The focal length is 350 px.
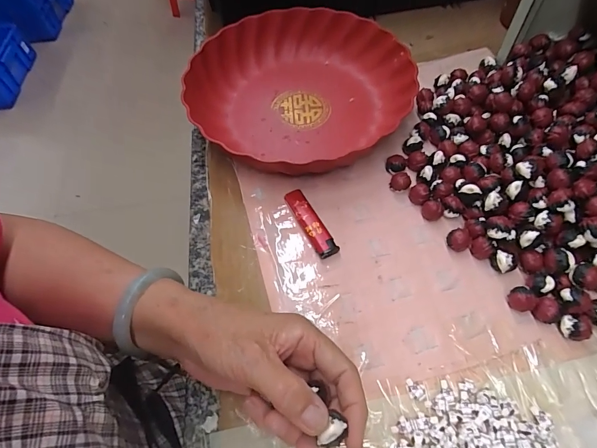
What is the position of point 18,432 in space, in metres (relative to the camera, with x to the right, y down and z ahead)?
(-0.132, 0.099, 0.172)

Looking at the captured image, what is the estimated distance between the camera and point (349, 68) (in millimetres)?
457

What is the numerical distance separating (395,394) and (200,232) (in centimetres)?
22.6

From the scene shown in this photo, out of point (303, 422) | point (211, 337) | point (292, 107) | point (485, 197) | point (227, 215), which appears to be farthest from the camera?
point (292, 107)

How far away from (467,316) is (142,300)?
252 mm

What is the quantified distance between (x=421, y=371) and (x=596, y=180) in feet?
0.74

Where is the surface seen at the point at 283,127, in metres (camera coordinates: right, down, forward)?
(-0.017, -0.110, 0.409)

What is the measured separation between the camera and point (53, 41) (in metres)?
2.17

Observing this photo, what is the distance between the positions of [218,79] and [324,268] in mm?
271

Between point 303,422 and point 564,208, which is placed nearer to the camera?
point 303,422

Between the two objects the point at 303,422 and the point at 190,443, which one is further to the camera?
the point at 190,443

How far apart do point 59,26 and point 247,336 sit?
8.870ft

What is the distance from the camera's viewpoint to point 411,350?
273mm

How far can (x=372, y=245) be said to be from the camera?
0.32m

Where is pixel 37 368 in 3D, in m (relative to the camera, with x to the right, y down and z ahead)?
(-0.138, 0.076, 0.192)

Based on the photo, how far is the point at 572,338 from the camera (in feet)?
0.86

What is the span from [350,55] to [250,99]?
145mm

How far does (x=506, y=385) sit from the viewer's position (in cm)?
25.6

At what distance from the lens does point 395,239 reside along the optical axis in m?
0.33

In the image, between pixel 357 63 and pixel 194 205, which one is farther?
pixel 357 63

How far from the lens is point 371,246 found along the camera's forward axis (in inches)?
12.68

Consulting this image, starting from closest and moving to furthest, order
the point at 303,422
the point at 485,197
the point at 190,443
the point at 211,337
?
1. the point at 303,422
2. the point at 211,337
3. the point at 190,443
4. the point at 485,197

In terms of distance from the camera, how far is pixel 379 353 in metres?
0.27
